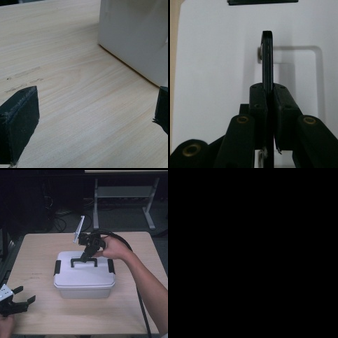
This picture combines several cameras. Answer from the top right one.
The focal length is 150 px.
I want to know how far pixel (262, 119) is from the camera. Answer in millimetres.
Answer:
76 mm
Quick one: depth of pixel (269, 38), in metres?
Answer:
0.093 m
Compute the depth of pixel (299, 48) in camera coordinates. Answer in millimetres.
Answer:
131 mm
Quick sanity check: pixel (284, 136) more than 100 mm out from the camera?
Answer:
No
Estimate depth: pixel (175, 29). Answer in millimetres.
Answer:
306 mm
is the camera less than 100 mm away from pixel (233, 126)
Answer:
Yes
